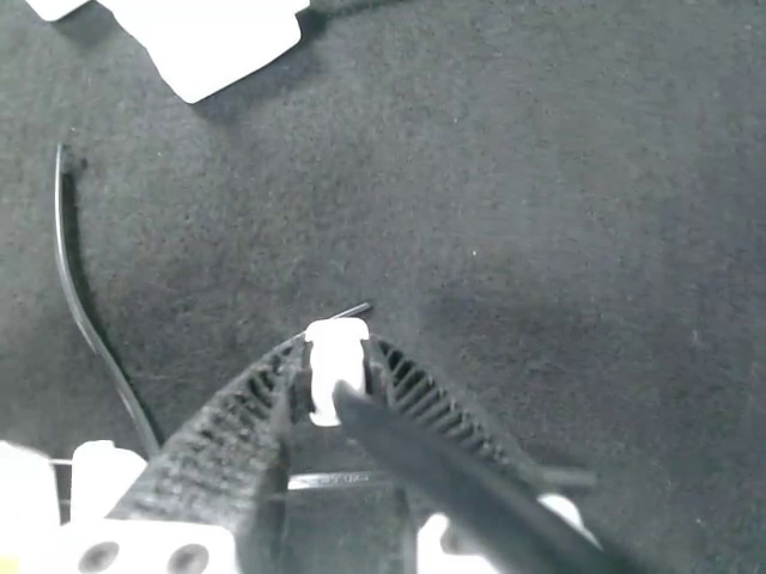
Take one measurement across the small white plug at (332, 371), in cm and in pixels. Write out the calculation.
Physical span ≈ 1.2 cm
Opposite edges: (311, 371), (364, 371)
Apparent span = 364 - 311 = 53 px
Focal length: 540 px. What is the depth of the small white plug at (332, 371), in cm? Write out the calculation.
Distance = focal length * physical span / apparent span = 540 * 1.2 / 53 = 12.2 cm
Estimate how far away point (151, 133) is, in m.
0.197
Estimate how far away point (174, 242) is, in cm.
19.0
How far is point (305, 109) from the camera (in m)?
0.194
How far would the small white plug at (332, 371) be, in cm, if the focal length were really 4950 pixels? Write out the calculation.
Distance = focal length * physical span / apparent span = 4950 * 1.2 / 53 = 112.1 cm
